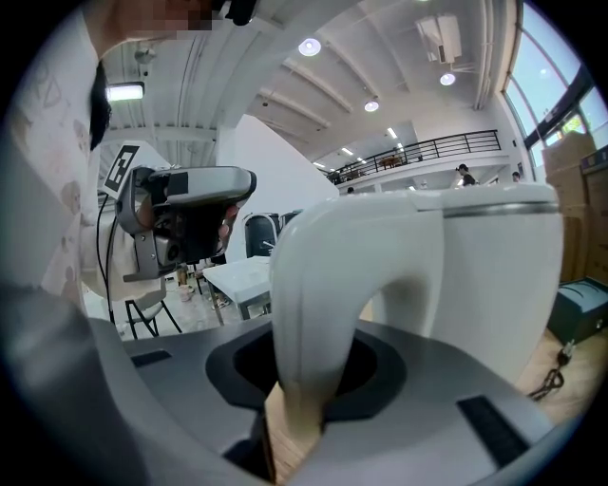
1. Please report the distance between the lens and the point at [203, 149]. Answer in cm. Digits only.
213.1
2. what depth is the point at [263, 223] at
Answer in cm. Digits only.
220.7
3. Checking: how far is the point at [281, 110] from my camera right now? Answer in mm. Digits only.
4323
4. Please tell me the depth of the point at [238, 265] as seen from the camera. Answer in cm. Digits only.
96.0
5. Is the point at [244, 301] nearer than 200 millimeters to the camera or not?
no
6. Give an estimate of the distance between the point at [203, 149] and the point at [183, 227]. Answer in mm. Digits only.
3260
